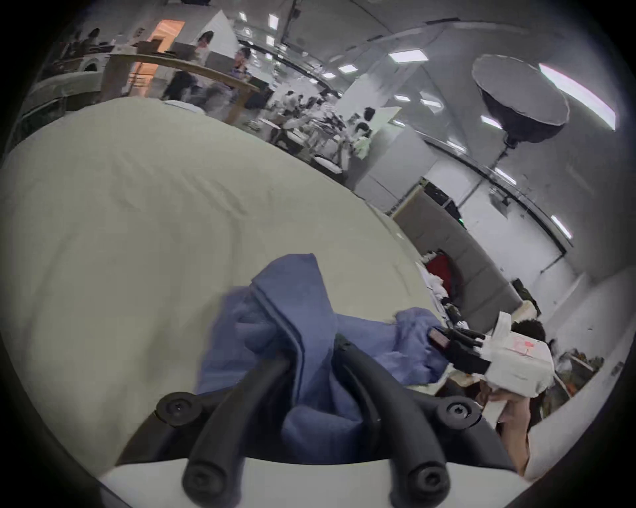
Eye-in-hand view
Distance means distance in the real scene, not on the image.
> Measure the straight-line distance from the spot at x=363, y=139 to the spot at x=294, y=243.
315 cm.
> For this photo, is the spot at x=443, y=150 or the spot at x=323, y=95 closer to the camera?
The spot at x=323, y=95.
> Is the spot at x=405, y=216 nearer to the camera than the spot at x=294, y=243, or the other way round?
The spot at x=294, y=243.
> what's the real distance the spot at x=322, y=107 to the spot at x=323, y=95
31 cm.
> Please give distance of the spot at x=443, y=150 from the spot at x=405, y=216.
817 cm.
> What depth would a depth sensor at the camera report for the spot at x=363, y=139?
274 cm.
